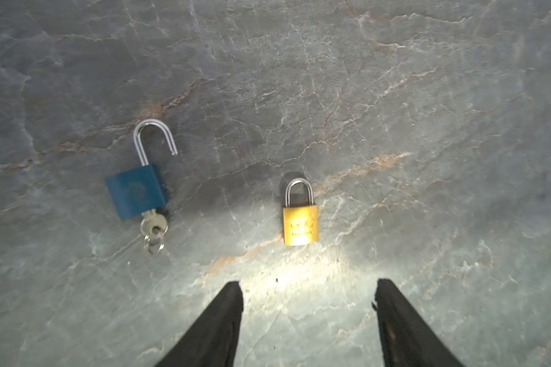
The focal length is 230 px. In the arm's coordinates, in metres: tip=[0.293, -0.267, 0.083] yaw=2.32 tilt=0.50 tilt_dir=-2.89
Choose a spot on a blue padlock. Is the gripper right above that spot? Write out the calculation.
Blue padlock: pixel (138, 193)
Going straight down, the gripper lands at: (278, 239)
Offset right in the image ≈ -0.083 m
Offset up in the image ≈ 0.036 m
Image right, in the arm's axes = (cos(yaw), sin(yaw)) = (cos(2.32), sin(2.32)) = (-0.681, 0.732)
Image up, in the arm's axes = (-sin(yaw), cos(yaw)) = (-0.732, -0.681)
Move = offset right × image right + offset up × image up = -0.083 × (-0.681, 0.732) + 0.036 × (-0.732, -0.681) = (0.030, -0.085) m
Goal = tip + move = (0.293, -0.267) + (0.030, -0.085) = (0.323, -0.352) m
Distance to move = √(0.030² + (-0.085)²) = 0.090 m
Lined up (within 0.02 m)? 0.090 ≥ 0.02, so no
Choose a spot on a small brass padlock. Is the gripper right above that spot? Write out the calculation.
Small brass padlock: pixel (299, 217)
Going straight down, the gripper lands at: (278, 239)
Offset right in the image ≈ 0.013 m
Offset up in the image ≈ 0.017 m
Image right, in the arm's axes = (cos(yaw), sin(yaw)) = (cos(2.32), sin(2.32)) = (-0.681, 0.732)
Image up, in the arm's axes = (-sin(yaw), cos(yaw)) = (-0.732, -0.681)
Move = offset right × image right + offset up × image up = 0.013 × (-0.681, 0.732) + 0.017 × (-0.732, -0.681) = (-0.021, -0.002) m
Goal = tip + move = (0.293, -0.267) + (-0.021, -0.002) = (0.272, -0.269) m
Distance to move = √((-0.021)² + (-0.002)²) = 0.021 m
Lined up (within 0.02 m)? 0.021 ≥ 0.02, so no
